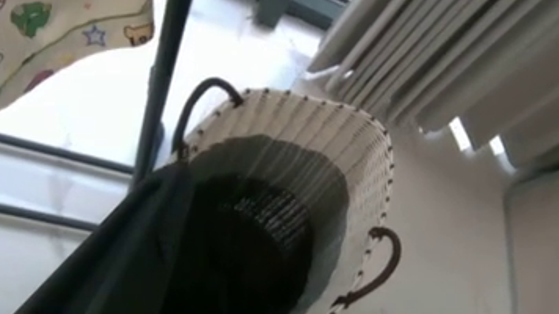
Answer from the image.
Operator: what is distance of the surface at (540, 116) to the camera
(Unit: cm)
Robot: about 145.3 cm
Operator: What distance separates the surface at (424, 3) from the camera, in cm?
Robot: about 116.9 cm
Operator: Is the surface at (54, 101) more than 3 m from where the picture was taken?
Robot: no
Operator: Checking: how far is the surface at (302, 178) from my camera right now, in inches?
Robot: about 42.7 in
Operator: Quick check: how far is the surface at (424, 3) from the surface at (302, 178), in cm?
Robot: about 50.2 cm
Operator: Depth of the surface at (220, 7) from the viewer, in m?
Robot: about 1.312 m
